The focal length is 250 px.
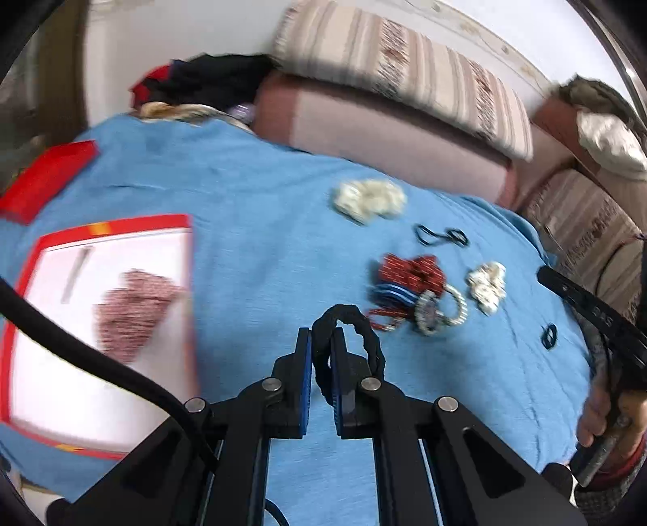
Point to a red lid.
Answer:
(49, 178)

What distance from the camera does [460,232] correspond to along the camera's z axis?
1.450 ft

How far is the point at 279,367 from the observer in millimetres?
90

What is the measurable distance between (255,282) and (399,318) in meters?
0.17

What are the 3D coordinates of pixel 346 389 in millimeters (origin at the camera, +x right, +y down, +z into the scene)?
(8, 39, 75)

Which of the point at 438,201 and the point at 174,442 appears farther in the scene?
the point at 438,201

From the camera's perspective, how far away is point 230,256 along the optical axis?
0.28m

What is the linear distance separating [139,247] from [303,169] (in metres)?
0.32

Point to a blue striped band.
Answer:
[394,295]

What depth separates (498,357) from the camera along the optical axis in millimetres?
277

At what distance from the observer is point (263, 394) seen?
0.07 m

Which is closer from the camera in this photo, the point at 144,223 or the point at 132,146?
the point at 144,223

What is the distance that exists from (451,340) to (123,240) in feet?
1.44

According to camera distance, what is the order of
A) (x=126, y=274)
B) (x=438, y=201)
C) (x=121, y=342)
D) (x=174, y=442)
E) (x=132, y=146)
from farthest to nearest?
1. (x=438, y=201)
2. (x=132, y=146)
3. (x=126, y=274)
4. (x=121, y=342)
5. (x=174, y=442)

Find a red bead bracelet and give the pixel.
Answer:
(380,318)

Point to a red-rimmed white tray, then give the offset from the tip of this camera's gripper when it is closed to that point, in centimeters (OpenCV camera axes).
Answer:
(109, 263), offset (-24.9, -4.4, 8.3)

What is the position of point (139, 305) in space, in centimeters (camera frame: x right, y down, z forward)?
(-15.8, 2.9, 17.2)

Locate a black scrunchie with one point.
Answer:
[366, 336]

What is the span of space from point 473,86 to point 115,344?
0.83 m

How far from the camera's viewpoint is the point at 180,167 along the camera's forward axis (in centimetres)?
36.0

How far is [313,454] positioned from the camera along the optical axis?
0.545ft

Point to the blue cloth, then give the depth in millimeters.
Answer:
(263, 227), 322 millimeters

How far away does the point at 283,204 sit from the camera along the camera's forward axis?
1.182 feet
